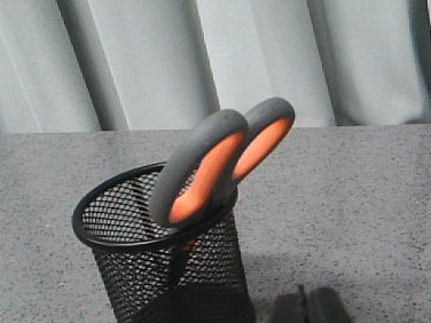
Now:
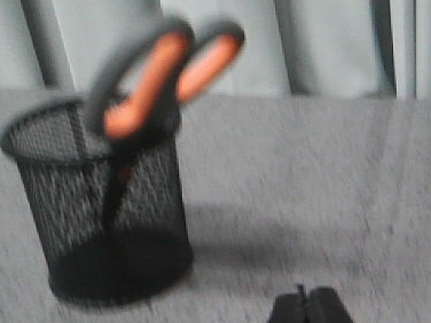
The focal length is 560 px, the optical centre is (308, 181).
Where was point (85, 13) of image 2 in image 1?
[134, 57]
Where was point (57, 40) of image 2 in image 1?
[109, 83]
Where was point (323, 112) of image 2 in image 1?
[370, 143]
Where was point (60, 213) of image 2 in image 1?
[131, 289]
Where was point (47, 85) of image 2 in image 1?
[103, 126]
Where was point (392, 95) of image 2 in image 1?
out of view
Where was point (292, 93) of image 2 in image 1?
[337, 124]
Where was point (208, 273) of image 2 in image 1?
out of view
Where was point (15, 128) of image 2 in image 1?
[85, 208]
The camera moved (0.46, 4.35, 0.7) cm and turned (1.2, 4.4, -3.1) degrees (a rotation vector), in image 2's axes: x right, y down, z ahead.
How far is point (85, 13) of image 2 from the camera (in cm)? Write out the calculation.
Match in image 1: (134, 57)
Lens distortion: small
With the camera's turn undone = (134, 57) rotated by (-1.2, -4.4, 3.1) degrees = (93, 55)
Parallax in y = 55 − 13 = 42 px
Pixels from centre = 55 − 181 = -126 px
Depth = (focal length × move down − pixels from centre × move ahead) / parallax = (560 × 4.35 − (-126) × 0.7) / 42 = (2436 − (-88.2)) / 42 = 2524.2 / 42 = 60.1 cm
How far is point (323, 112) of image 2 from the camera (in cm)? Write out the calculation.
Match in image 1: (370, 143)
Lens distortion: small
With the camera's turn undone = (370, 143) rotated by (-1.2, -4.4, 3.1) degrees = (328, 157)
Parallax in y = 157 − 112 = 45 px
Pixels from centre = 157 − 181 = -24 px
Depth = (focal length × move down − pixels from centre × move ahead) / parallax = (560 × 4.35 − (-24) × 0.7) / 45 = (2436 − (-16.8)) / 45 = 2452.8 / 45 = 54.5 cm
